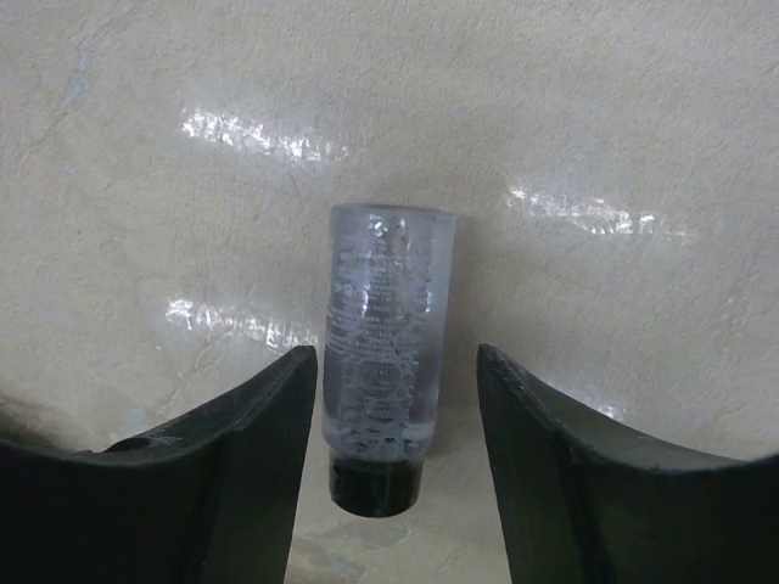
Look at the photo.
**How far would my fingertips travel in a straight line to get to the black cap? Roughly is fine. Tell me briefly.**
Around 4cm, I'd say.

